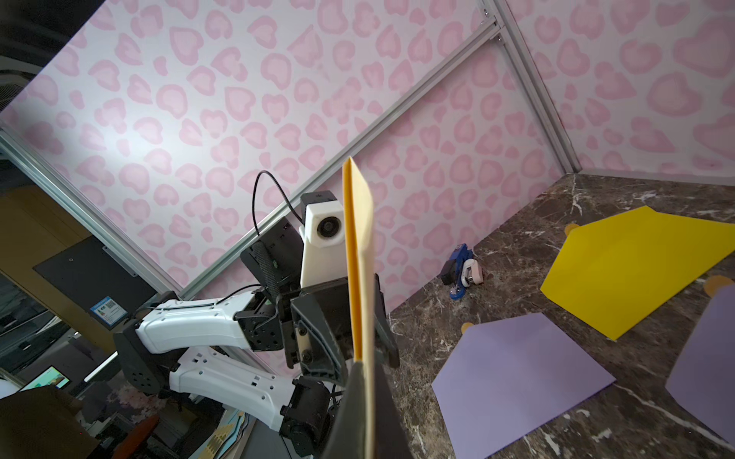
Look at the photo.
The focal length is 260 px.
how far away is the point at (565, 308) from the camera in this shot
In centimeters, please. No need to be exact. Around 41 centimetres.
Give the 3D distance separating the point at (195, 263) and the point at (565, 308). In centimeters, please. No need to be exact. Around 84 centimetres.
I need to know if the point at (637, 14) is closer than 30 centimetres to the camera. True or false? False.
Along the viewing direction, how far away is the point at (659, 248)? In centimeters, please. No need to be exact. Around 38 centimetres.
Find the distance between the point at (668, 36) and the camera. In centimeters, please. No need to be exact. Around 37 centimetres.
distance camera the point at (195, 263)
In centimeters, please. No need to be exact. Around 70 centimetres.
